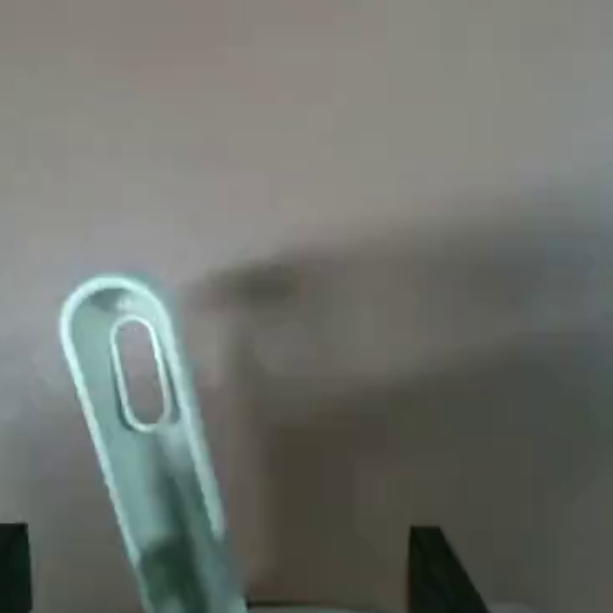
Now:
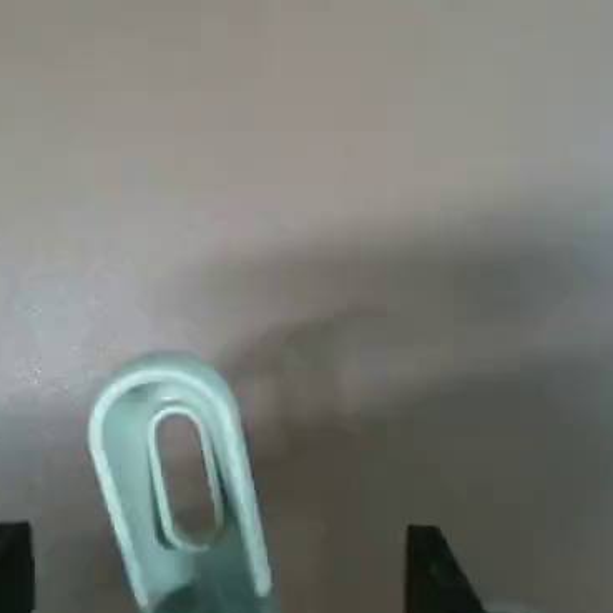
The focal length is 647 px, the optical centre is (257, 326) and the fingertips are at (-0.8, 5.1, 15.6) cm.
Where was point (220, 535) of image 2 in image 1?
[168, 420]
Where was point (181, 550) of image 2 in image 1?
[140, 431]
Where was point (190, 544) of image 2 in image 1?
[145, 424]
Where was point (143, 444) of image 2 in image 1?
[106, 343]
